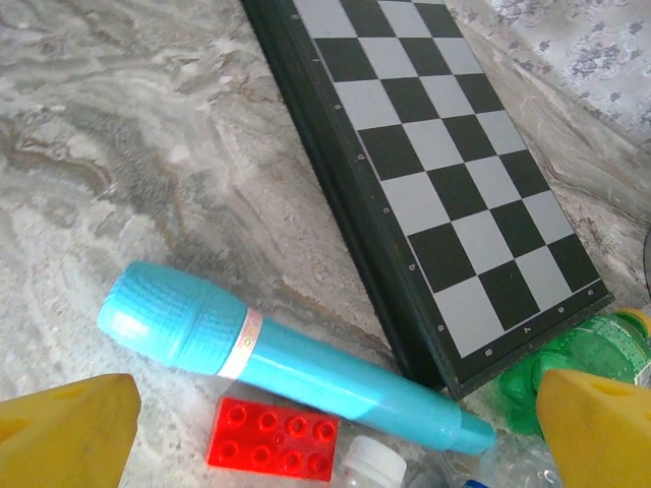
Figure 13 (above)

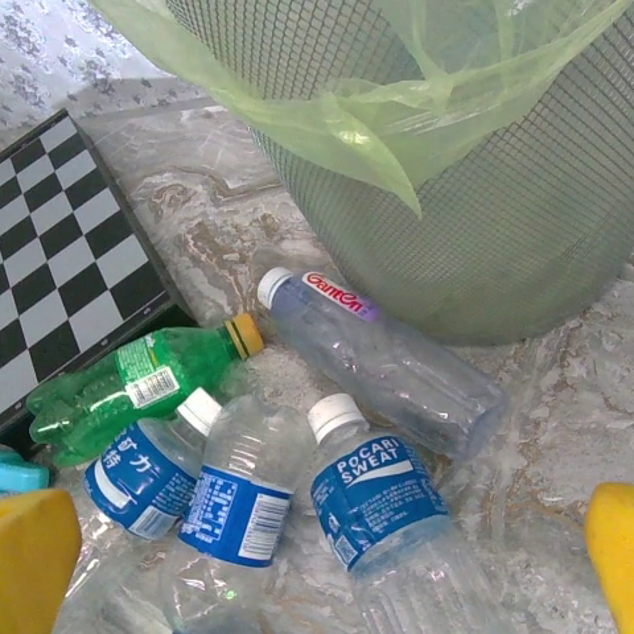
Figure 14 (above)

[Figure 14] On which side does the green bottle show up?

left

